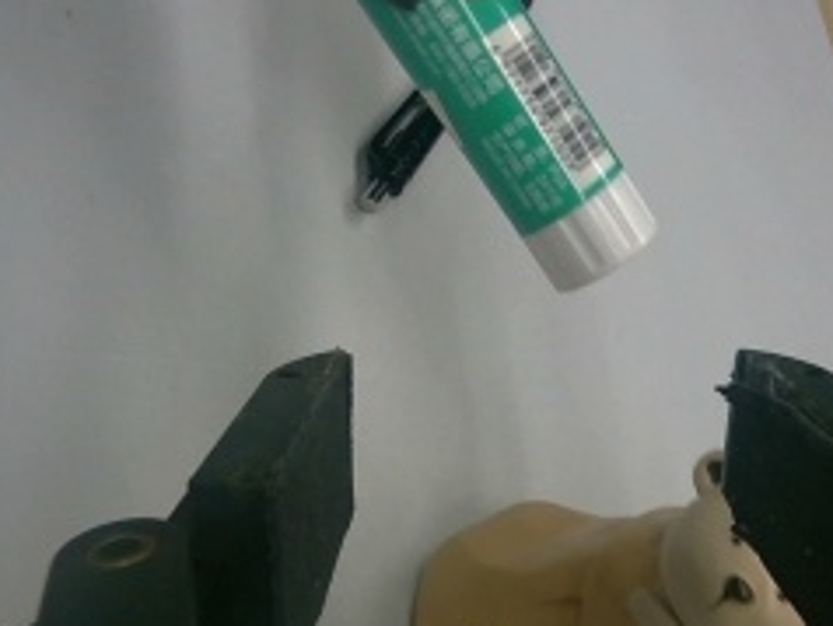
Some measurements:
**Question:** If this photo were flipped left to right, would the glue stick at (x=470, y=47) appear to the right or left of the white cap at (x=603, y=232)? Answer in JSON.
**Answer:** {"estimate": "right"}

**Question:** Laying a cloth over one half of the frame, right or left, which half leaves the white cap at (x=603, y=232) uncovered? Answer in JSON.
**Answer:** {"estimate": "left"}

